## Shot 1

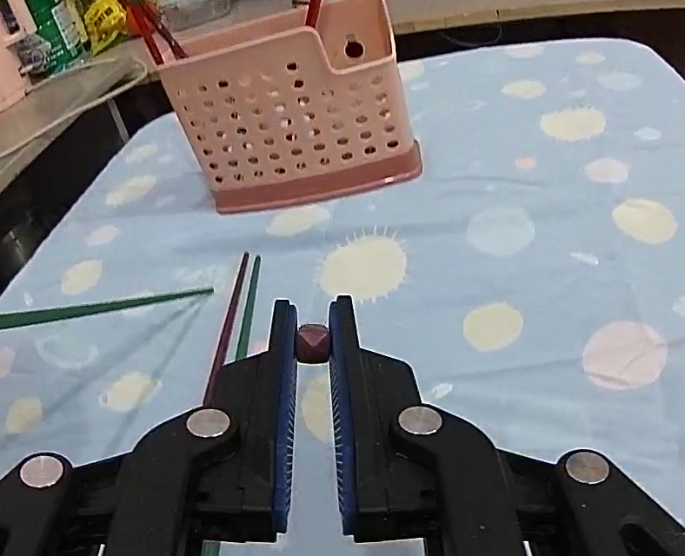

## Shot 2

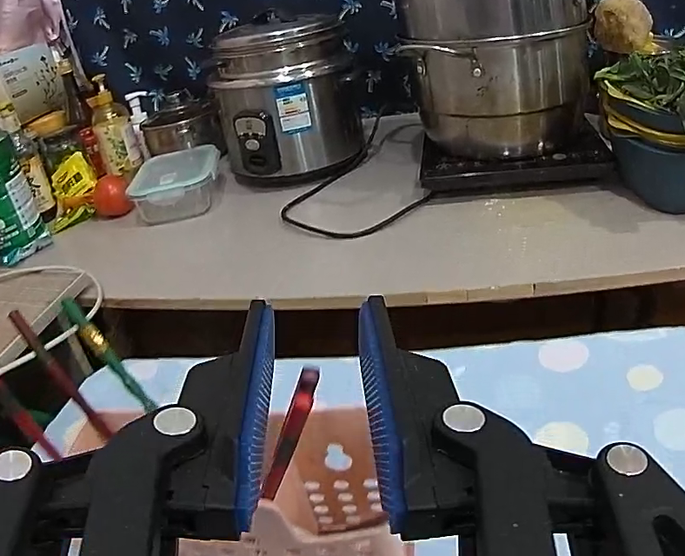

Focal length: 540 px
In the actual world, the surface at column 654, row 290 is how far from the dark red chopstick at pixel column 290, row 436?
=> 59.9 cm.
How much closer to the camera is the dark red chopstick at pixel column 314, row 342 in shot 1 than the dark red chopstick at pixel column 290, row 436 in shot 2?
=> 9.5 cm.
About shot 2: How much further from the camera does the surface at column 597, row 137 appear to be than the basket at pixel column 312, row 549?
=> 44.1 cm.
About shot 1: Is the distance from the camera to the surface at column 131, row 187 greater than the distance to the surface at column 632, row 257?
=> Yes.
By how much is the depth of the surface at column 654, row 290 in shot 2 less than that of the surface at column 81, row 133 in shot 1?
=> 15.4 cm.
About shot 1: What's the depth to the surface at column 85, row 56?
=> 89.8 cm.
